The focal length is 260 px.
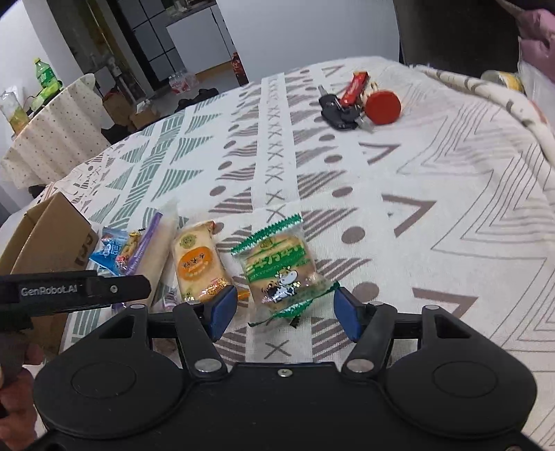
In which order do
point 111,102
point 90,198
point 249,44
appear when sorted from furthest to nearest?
point 111,102
point 249,44
point 90,198

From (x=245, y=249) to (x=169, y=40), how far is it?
3.448 m

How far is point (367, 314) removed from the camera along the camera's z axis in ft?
0.308

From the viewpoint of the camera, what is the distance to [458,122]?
20.0cm

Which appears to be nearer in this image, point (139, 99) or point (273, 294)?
point (273, 294)

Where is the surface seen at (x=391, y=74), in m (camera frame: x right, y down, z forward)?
(0.154, -0.220, 0.302)

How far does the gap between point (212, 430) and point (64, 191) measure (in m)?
0.789

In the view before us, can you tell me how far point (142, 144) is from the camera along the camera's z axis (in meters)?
0.480

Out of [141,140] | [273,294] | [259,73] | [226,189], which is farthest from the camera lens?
[259,73]

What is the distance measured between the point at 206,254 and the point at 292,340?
0.092 m

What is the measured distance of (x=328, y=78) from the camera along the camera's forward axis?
14.99 inches

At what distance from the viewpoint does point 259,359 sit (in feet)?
0.508

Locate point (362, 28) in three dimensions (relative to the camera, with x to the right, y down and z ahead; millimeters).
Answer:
(424, -1083, 1053)

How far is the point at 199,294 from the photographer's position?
0.550ft

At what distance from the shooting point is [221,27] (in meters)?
1.929

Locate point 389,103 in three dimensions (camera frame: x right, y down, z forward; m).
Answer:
(0.119, -0.140, 0.252)

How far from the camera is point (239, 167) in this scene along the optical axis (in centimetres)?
29.6

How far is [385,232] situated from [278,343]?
11.1cm

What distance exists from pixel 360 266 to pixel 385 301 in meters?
0.033

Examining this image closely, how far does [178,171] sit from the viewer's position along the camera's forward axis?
0.341m

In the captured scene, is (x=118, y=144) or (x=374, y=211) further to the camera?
(x=118, y=144)

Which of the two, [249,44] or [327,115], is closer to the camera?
[327,115]

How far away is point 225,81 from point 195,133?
6.661 ft
